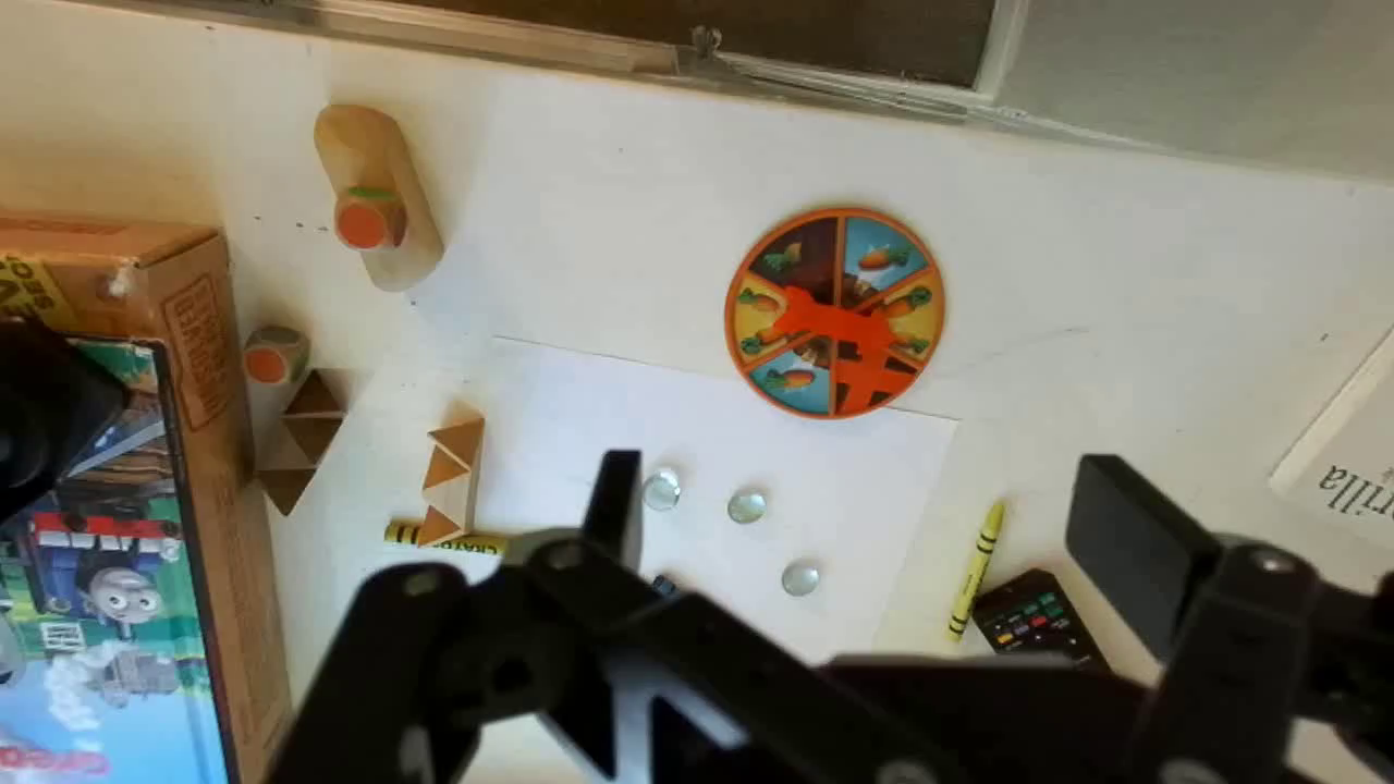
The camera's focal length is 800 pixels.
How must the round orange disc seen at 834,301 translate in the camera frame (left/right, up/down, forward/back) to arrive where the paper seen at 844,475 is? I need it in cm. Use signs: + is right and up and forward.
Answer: (+1.1, -7.9, +3.9)
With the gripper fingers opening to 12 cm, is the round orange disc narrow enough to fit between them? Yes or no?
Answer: yes
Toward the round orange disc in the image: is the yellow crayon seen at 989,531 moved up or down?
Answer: up
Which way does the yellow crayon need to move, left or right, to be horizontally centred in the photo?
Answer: left
